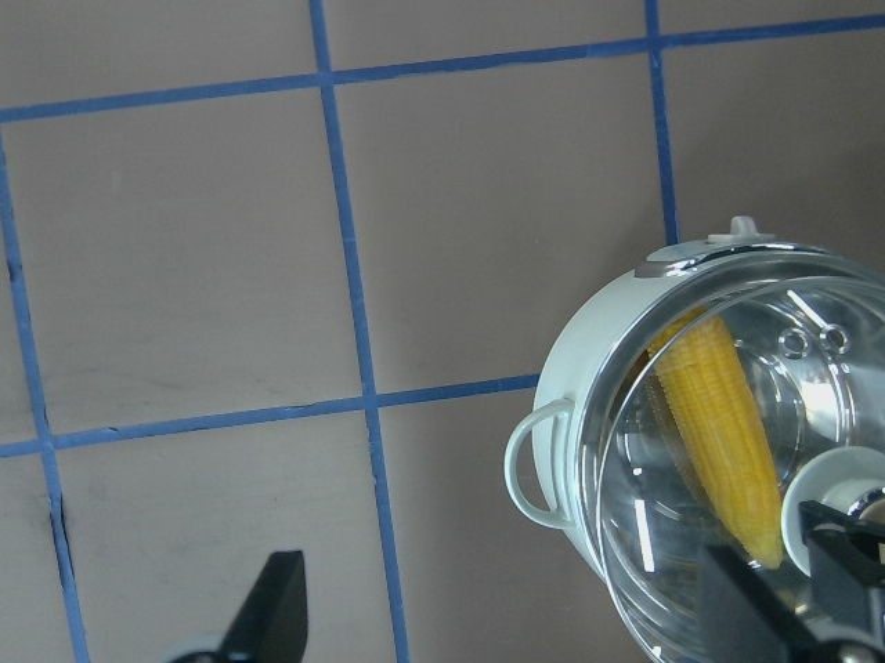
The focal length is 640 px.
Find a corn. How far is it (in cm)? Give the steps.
Pixel: (711, 401)
Endpoints: (692, 461), (765, 434)
Size in the image = √((765 − 692)² + (461 − 434)²) = 78 px
True size ≈ 4.7 cm
Depth = focal length × true size ÷ size in the image = 640 × 4.7 ÷ 78 = 38.6 cm
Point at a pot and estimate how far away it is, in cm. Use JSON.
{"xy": [799, 310], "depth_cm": 42.1}
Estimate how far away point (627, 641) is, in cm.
50.1
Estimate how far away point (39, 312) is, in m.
0.464
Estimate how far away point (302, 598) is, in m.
0.143
